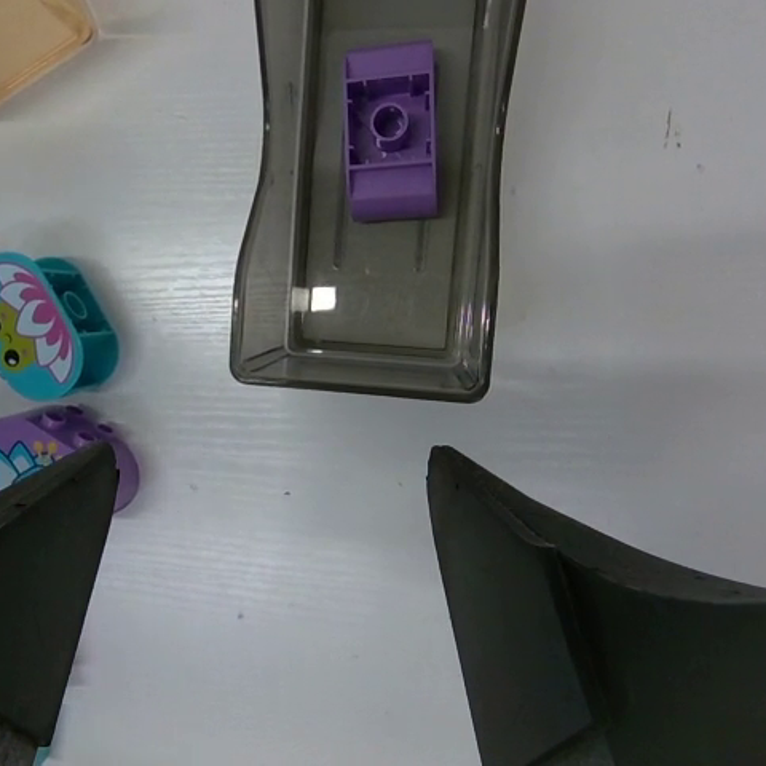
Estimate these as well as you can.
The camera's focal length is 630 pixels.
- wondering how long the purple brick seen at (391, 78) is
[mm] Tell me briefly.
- around 59 millimetres
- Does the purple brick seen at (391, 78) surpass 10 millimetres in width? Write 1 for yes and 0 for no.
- 1
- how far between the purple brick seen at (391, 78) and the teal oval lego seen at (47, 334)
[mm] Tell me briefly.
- Just about 160 millimetres.
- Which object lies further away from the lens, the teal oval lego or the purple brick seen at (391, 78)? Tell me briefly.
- The teal oval lego lies farther out.
